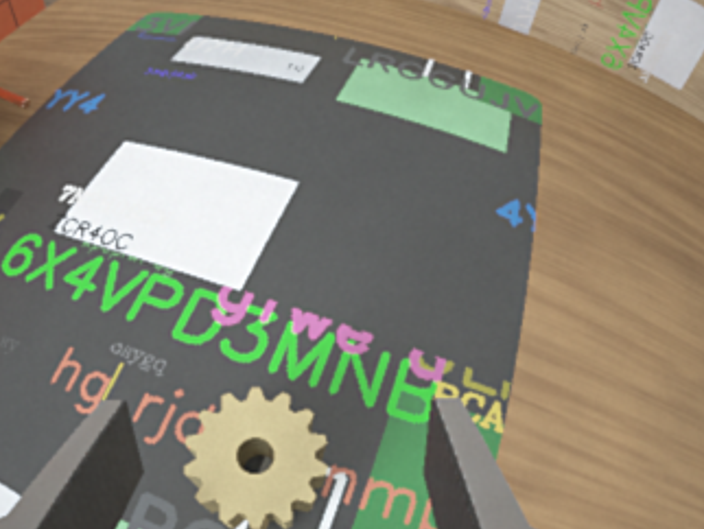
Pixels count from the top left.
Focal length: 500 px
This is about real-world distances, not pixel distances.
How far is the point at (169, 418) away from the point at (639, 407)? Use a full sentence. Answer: distance from the point at (169, 418) to the point at (639, 407) is roughly 19.1 centimetres
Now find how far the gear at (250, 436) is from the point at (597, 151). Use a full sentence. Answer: In the real scene, the point at (597, 151) and the gear at (250, 436) are separated by 26.4 centimetres, point to point.
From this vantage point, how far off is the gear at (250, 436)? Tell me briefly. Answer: The gear at (250, 436) is at a depth of 13.7 centimetres.
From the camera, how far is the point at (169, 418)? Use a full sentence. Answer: Relative to the camera, the point at (169, 418) sits at a depth of 15.9 centimetres.
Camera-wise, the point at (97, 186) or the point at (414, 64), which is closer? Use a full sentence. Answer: Of the point at (97, 186) and the point at (414, 64), the one in front from the camera's view is the point at (97, 186).
